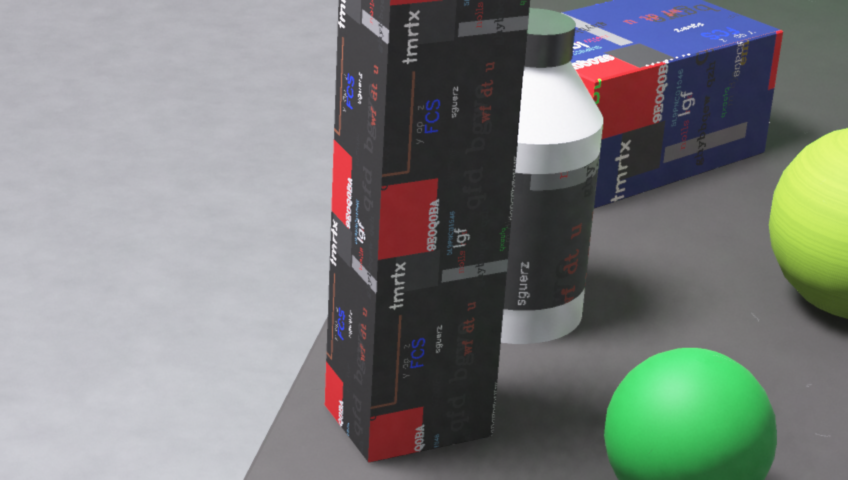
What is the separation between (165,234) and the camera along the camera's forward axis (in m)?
2.348

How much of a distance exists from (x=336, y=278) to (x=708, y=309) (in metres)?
0.187

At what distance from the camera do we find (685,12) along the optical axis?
2.787 ft

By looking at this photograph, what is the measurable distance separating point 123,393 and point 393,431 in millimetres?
1428

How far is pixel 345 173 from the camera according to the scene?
22.63 inches

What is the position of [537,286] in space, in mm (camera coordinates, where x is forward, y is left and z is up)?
(666, -44, -18)

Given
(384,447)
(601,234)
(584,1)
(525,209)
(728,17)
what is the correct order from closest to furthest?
(384,447), (525,209), (601,234), (728,17), (584,1)

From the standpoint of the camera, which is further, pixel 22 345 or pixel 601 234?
pixel 22 345

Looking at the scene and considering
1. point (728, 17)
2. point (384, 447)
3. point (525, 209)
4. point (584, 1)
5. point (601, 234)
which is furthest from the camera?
point (584, 1)

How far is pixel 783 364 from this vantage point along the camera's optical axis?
0.674 metres

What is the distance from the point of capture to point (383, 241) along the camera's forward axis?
1.831 ft

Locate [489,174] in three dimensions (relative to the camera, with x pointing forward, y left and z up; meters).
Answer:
(0.565, -0.022, 0.022)

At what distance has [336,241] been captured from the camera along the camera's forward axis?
59.2 cm

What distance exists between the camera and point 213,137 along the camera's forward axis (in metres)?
2.654

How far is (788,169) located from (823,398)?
0.102 meters

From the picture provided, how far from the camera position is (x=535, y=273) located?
0.663 meters

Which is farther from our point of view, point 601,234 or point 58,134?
point 58,134

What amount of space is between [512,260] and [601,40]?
0.604 ft

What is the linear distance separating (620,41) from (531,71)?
175 mm

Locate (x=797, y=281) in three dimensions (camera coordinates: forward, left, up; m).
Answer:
(0.694, -0.151, -0.017)

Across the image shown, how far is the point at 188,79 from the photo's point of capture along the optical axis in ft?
9.400

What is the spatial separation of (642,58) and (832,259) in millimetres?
158
